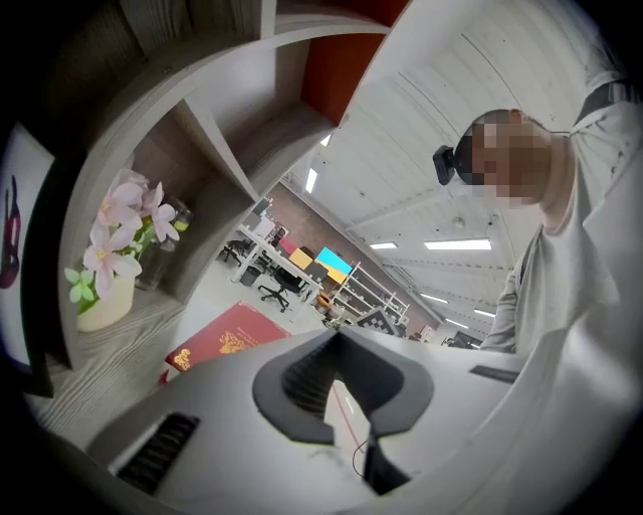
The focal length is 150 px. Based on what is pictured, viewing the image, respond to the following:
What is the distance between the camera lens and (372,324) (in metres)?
0.27

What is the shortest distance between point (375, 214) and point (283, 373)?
11.496 ft

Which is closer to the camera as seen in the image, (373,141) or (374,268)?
(373,141)

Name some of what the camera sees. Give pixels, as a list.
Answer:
- book (226, 340)

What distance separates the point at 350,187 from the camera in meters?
2.93

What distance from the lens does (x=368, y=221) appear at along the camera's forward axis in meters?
3.48

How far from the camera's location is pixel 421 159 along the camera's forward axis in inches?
56.70

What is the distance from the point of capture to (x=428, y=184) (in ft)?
5.48

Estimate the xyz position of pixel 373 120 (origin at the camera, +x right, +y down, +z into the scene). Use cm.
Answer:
(52.9, -157.1, 136.1)

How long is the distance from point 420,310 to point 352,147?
16.907ft

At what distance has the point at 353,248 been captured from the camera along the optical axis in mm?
4698

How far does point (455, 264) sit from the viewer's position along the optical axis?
2604mm

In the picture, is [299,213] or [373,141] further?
[299,213]

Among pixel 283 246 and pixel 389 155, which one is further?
pixel 283 246

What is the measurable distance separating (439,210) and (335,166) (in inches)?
76.42

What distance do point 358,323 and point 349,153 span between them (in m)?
2.53

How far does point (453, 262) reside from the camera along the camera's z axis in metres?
2.60

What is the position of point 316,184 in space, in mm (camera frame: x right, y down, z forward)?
(-263, -1827, 3641)
